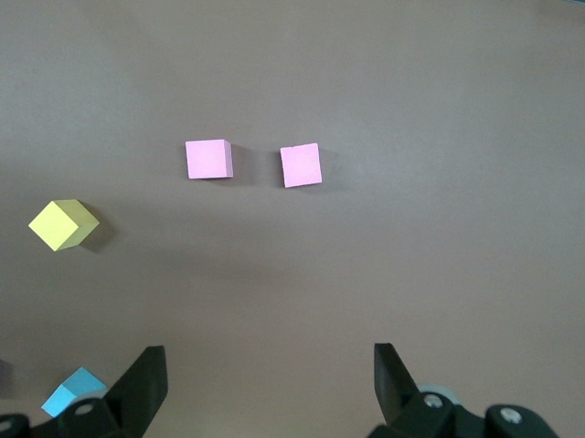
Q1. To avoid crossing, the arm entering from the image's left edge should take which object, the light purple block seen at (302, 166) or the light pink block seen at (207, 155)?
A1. the light pink block

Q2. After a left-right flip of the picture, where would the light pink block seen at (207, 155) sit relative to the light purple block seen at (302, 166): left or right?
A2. right

